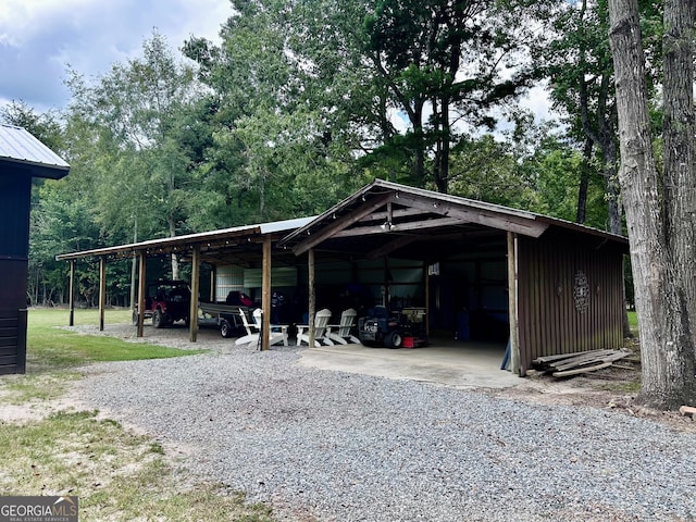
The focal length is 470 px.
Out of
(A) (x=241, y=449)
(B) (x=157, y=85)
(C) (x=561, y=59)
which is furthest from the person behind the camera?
(B) (x=157, y=85)

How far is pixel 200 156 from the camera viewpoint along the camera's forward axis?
930 inches

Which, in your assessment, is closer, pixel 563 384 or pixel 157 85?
pixel 563 384

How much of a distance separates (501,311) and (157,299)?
1117 cm

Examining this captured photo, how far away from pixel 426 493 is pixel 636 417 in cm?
320

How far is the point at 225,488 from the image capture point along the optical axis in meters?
3.09

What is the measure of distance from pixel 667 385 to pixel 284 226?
8.21 m

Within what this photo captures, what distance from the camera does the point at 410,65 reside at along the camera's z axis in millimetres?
15602

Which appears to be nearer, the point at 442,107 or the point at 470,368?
the point at 470,368

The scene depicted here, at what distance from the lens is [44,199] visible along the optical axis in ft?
106

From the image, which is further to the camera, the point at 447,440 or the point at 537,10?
the point at 537,10

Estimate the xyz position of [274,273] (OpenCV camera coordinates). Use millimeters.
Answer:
(-2626, 447, 16750)

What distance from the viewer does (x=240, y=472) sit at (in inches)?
133

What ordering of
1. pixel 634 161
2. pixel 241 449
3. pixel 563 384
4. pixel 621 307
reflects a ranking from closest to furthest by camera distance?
pixel 241 449, pixel 634 161, pixel 563 384, pixel 621 307

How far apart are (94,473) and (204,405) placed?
2.07 meters

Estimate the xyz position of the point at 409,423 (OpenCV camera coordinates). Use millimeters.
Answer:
(608, 1610, 4637)

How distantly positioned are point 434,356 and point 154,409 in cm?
555

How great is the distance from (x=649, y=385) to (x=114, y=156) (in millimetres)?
23624

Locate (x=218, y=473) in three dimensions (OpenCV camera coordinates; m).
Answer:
(-0.93, 1.52, 3.36)

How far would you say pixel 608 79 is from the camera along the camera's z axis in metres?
13.9

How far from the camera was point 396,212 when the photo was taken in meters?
9.16

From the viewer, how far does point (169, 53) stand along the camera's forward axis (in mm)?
23125

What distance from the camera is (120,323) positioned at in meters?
17.9
